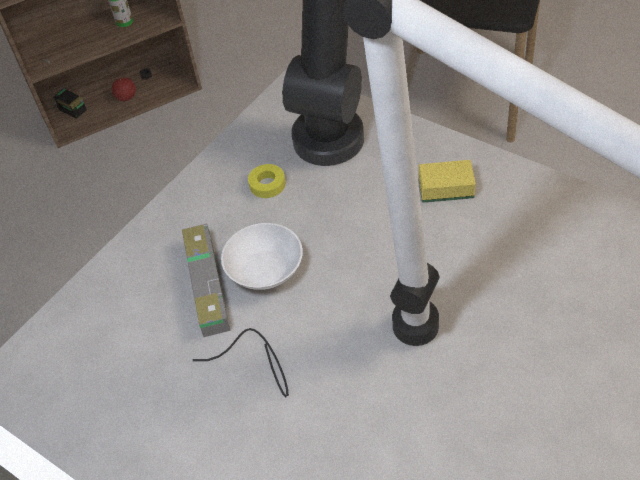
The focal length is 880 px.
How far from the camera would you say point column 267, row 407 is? About 4.2 feet
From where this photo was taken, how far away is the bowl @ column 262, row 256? About 4.7 feet
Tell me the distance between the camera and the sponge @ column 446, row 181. About 4.8 feet
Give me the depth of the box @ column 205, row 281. About 4.5 feet
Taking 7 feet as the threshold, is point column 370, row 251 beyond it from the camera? No
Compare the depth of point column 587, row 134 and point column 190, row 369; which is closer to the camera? Point column 587, row 134
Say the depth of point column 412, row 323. About 4.2 feet
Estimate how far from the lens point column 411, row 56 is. About 10.4 feet
